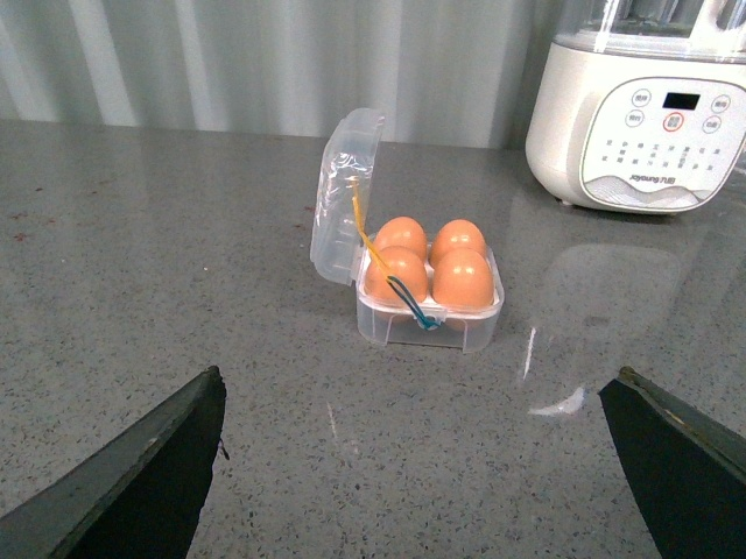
Compared with the jaws, the egg at pixel (459, 233) is off to the right.
Projected onto the approach axis, the distance from the fingertips to the box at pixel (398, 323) comes to 18 centimeters.
The distance from the camera to the egg at pixel (459, 233) is 34 centimeters.
